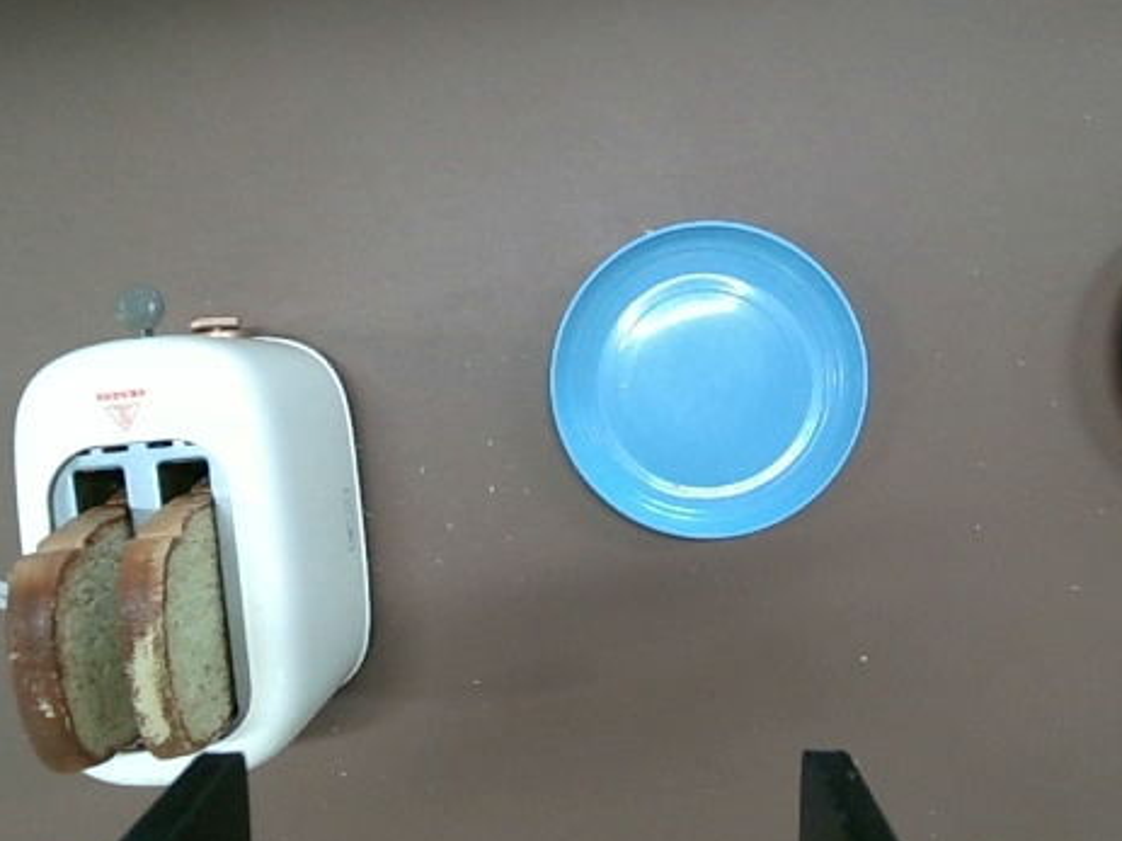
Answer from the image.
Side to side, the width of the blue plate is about 20 centimetres.
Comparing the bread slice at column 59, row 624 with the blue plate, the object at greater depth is the blue plate.
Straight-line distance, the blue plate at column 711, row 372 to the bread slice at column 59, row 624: 39 centimetres.
